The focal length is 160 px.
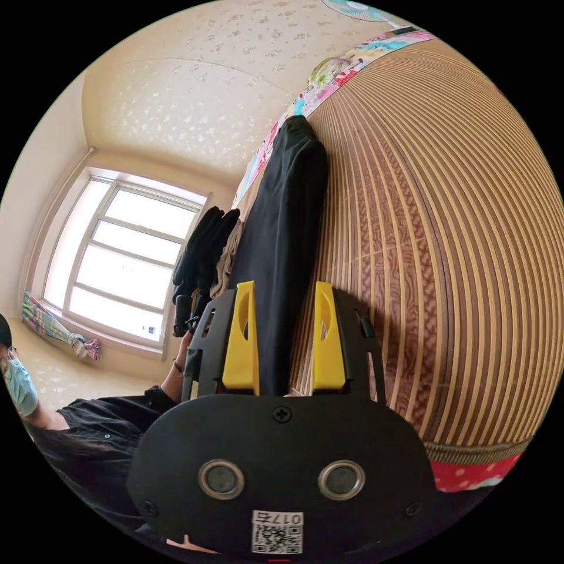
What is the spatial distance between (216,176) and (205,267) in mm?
1733

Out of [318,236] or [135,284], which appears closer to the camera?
[318,236]

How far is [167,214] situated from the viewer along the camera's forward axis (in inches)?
65.37

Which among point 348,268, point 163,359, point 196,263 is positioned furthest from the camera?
point 163,359

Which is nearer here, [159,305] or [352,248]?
[352,248]

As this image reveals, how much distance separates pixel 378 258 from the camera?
12.8cm

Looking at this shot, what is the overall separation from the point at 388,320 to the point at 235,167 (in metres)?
2.064

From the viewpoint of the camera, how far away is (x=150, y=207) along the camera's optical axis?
1540 mm

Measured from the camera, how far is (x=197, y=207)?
5.814ft

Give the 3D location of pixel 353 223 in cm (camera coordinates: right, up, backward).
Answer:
(7.8, 6.8, -16.1)

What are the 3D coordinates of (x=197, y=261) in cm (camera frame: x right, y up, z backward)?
(-33.7, 9.9, -60.6)

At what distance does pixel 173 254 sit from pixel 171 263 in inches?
4.67

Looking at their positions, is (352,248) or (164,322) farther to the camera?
(164,322)

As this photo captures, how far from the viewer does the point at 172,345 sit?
142.9 centimetres

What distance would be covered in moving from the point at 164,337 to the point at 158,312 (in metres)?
0.289

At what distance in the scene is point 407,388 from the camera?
0.258 ft

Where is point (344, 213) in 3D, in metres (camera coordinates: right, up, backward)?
(0.075, 0.086, -0.176)

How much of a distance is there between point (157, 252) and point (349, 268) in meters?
2.091

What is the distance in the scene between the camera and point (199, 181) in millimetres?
1662

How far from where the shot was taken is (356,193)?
16.4cm

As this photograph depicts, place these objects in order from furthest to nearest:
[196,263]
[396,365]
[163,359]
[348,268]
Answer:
[163,359]
[196,263]
[348,268]
[396,365]

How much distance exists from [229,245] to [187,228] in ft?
5.232

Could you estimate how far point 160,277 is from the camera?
154.6cm
